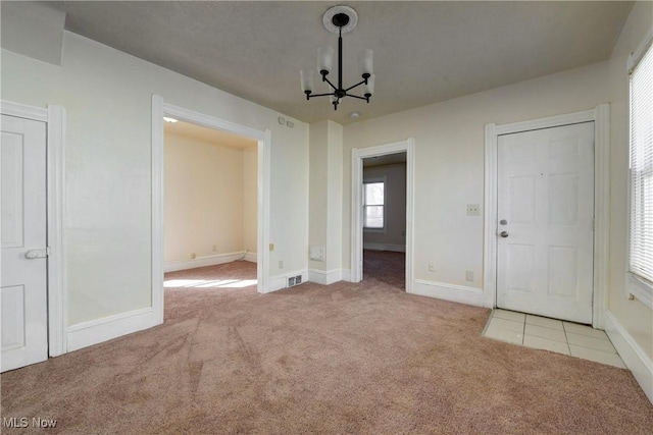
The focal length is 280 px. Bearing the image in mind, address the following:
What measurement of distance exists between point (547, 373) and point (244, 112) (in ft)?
12.8

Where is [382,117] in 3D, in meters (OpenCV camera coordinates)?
(0.82, -1.48, 4.09)

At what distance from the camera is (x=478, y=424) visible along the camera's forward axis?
4.81 ft

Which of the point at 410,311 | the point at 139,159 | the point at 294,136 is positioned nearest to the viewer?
the point at 139,159

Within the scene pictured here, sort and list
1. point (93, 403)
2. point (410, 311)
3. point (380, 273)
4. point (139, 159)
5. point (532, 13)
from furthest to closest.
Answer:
point (380, 273), point (410, 311), point (139, 159), point (532, 13), point (93, 403)

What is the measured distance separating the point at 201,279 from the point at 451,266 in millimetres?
3845

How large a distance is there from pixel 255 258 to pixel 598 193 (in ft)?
18.5

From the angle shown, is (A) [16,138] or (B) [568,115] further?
(B) [568,115]

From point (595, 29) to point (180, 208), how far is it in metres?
6.13

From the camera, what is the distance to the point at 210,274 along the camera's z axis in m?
5.01

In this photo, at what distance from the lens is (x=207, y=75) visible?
292 centimetres

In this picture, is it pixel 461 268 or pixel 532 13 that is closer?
pixel 532 13

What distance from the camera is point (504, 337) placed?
2.49 m

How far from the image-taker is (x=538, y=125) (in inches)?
116

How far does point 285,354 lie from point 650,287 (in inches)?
94.7

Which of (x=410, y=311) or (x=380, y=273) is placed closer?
(x=410, y=311)

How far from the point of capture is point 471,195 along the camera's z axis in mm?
3383

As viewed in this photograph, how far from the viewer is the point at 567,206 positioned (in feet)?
9.23

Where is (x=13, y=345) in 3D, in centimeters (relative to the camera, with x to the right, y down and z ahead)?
(-223, 92, 198)

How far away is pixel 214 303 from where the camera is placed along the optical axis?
11.2ft

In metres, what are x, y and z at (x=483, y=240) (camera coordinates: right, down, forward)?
(1.86, 0.28, 3.30)

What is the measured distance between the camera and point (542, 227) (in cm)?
295

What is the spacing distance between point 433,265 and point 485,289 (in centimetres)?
65
